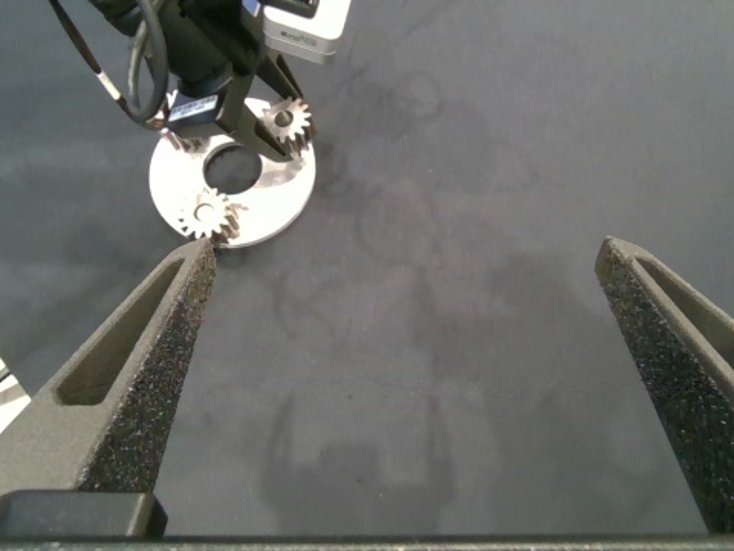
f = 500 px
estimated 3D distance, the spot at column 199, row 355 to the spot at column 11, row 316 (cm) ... 15.5
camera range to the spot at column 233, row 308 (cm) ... 38.5
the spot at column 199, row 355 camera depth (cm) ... 37.4
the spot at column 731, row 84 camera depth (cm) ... 44.9
